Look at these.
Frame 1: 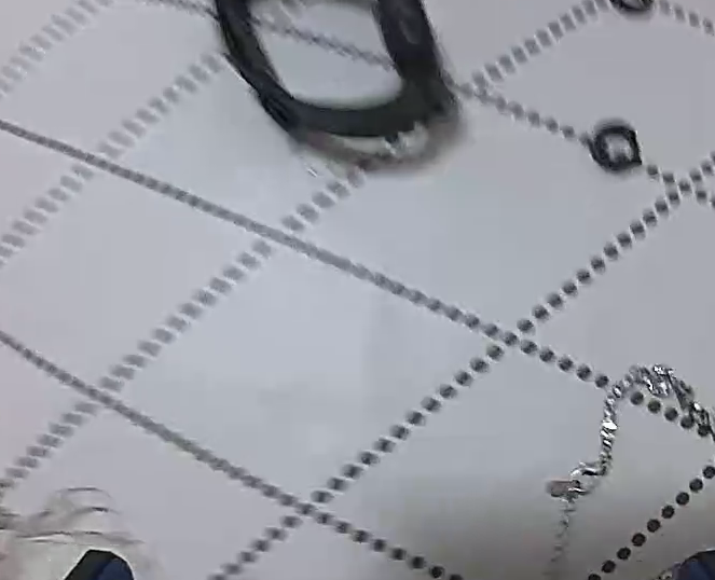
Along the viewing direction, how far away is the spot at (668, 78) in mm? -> 166 mm
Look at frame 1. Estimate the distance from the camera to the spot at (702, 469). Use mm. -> 140 mm
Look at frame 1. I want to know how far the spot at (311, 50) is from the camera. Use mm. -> 180 mm
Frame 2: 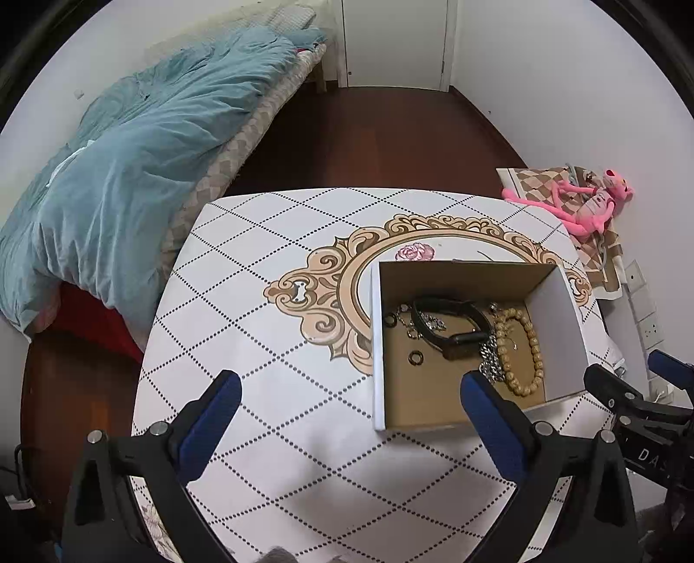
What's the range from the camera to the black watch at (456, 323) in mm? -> 241 mm
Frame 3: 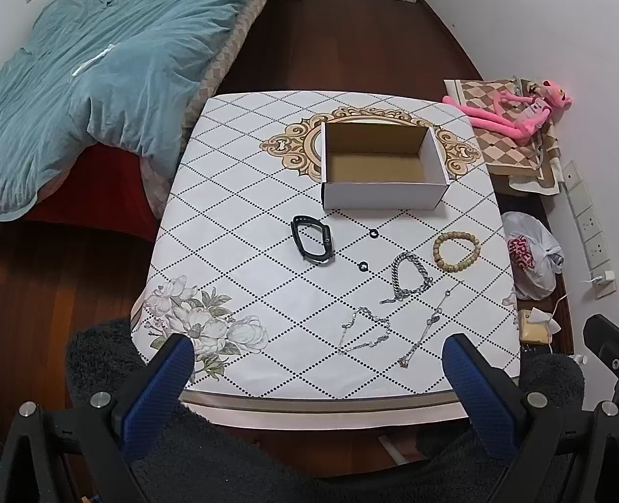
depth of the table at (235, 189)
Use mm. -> 476 mm
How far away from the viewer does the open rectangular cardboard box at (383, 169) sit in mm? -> 482 mm
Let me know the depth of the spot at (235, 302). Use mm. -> 402 mm
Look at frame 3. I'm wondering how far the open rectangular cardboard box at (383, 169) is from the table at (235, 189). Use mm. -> 246 mm
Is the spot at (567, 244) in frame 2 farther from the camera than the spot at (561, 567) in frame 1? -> Yes
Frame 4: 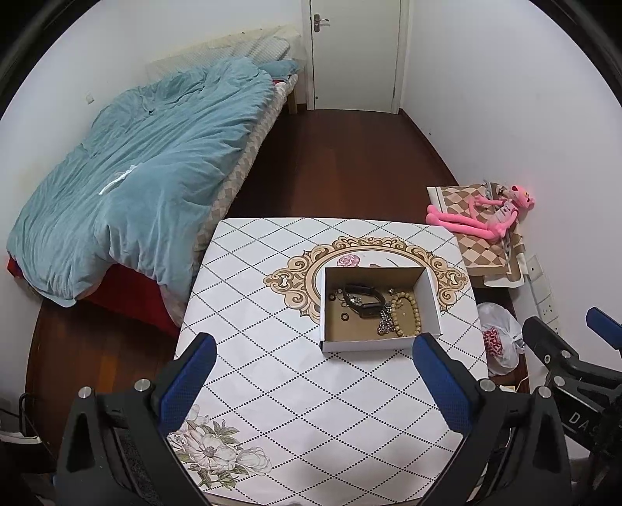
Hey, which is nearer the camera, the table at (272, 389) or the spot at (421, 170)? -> The table at (272, 389)
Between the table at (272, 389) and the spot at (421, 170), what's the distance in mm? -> 1578 mm
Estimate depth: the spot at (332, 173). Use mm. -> 1370 mm
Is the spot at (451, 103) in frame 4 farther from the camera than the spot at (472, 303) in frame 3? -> Yes
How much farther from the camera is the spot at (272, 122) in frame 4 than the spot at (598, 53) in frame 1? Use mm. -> 832 mm
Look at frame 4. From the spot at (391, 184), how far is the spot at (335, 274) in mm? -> 1131 mm
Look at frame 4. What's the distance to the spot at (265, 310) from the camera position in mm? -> 411 mm
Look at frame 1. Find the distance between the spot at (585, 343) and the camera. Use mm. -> 151 mm
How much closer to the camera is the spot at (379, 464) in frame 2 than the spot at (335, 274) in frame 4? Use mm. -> 201 mm
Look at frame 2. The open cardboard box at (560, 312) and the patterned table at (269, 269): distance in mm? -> 300 mm
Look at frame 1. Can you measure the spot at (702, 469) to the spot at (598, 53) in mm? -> 115 mm
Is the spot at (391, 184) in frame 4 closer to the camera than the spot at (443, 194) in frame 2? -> No
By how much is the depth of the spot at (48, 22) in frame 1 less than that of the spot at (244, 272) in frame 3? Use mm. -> 219 mm
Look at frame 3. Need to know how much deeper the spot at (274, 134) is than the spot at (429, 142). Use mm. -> 85 mm
